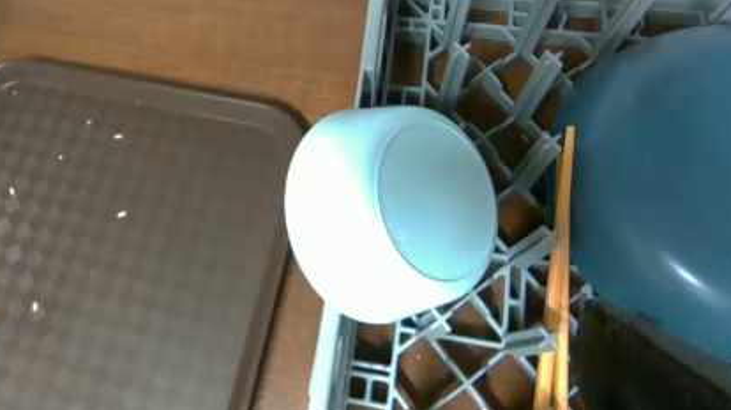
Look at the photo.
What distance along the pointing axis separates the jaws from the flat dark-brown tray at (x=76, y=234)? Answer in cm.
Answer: 28.9
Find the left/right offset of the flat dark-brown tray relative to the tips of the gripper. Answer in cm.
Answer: left by 15.6
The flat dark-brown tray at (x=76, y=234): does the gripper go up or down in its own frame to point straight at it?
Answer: down
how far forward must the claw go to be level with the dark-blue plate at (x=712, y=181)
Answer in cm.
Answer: 18.8
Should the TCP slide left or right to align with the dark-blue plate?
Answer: right
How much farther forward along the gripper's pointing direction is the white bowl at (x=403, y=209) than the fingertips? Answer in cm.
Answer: 16.0
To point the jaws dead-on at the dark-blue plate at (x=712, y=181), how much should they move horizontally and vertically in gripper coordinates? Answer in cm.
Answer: right by 22.0 / down by 6.9
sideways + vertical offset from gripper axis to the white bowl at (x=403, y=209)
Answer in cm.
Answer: right by 5.6 / down by 6.9
